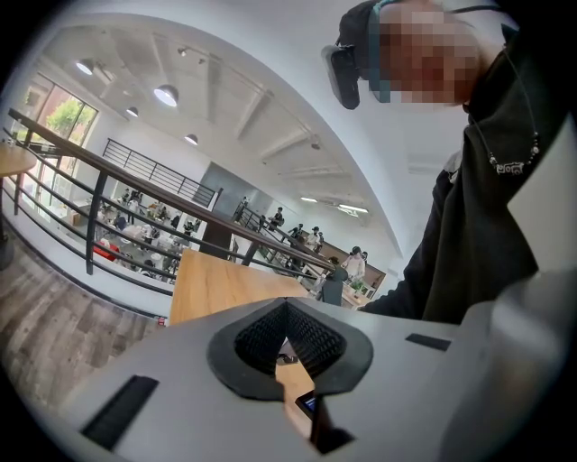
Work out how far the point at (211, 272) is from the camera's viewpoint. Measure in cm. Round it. Approximately 64 centimetres.
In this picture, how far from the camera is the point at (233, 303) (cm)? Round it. 52 centimetres.
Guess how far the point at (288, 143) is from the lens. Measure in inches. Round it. It's 129 inches away.
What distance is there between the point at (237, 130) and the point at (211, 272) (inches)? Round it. I get 192 inches.
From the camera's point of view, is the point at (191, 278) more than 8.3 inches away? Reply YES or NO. YES.
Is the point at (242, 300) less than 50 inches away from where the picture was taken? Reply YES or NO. YES.
